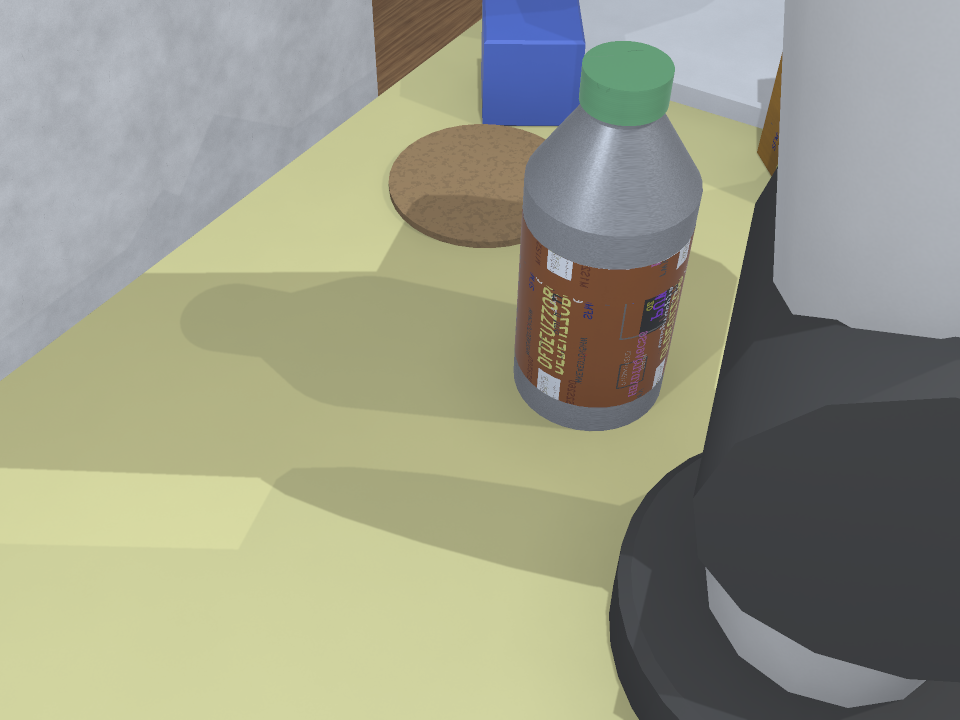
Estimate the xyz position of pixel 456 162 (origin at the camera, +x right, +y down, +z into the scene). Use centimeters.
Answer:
(-1.2, -10.2, 54.3)

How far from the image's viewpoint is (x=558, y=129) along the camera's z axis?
366 millimetres

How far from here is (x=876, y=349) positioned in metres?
0.21

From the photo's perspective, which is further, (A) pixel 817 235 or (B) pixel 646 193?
(B) pixel 646 193

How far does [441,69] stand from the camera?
610 mm

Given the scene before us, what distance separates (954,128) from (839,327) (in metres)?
0.05

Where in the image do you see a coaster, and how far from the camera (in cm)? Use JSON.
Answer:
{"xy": [465, 184], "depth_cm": 53.1}

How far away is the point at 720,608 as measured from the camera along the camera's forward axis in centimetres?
32.8

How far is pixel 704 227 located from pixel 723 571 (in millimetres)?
292

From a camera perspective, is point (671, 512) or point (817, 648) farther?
point (671, 512)

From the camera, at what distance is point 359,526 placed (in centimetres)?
39.7

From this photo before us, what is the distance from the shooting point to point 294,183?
1.760 ft

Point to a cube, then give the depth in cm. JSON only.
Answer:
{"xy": [530, 61], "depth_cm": 54.2}

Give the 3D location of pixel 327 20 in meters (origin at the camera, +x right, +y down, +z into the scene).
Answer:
(-0.148, -0.329, 1.022)

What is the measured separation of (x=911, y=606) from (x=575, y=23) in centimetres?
38.6

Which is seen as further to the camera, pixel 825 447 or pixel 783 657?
pixel 783 657

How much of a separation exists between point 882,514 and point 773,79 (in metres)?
0.43

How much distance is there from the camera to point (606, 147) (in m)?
0.35

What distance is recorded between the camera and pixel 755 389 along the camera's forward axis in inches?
8.98
